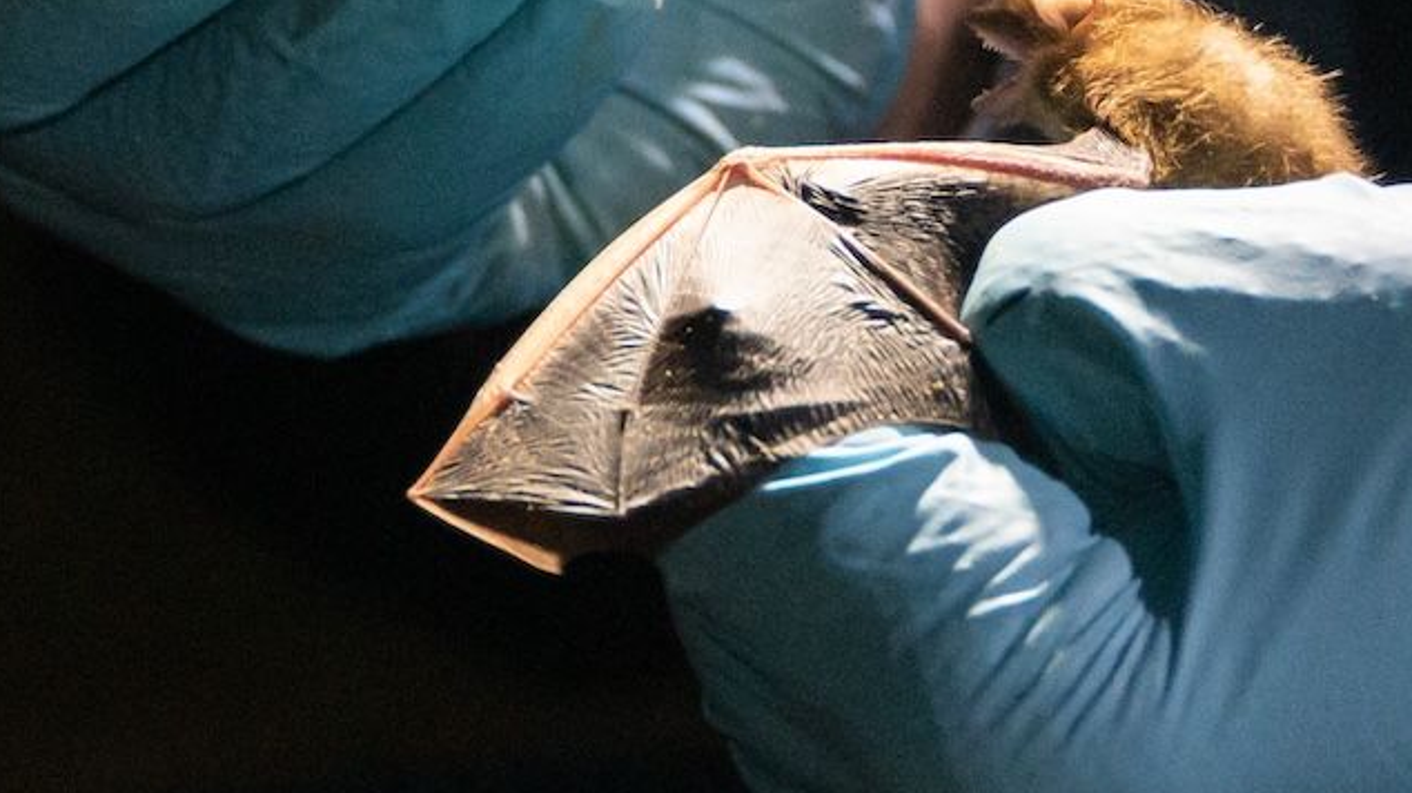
Q: Tell me the distance from the camera to the tricolored bat near (849, 266).
A: Approx. 25.3cm.
